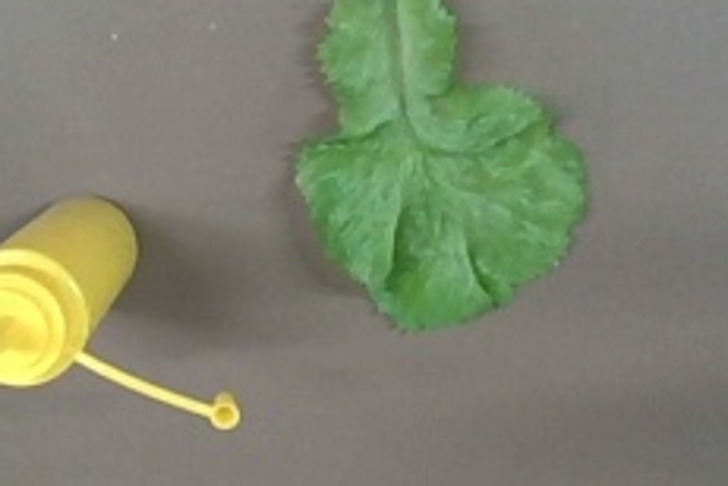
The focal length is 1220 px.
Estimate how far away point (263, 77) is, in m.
0.535
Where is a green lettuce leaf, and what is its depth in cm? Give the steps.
Location: (445, 190)
Edge pixels: (328, 29), (517, 290)
Size in the image = sqrt((517 - 328)**2 + (290 - 29)**2) = 322 px
Actual size ~ 14.3 cm
Depth = focal length * actual size / size in the image = 1220 * 14.3 / 322 = 54.2 cm
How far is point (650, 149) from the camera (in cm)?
54.2
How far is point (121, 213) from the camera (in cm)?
54.5
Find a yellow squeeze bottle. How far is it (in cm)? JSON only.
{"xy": [29, 301], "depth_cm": 39.8}
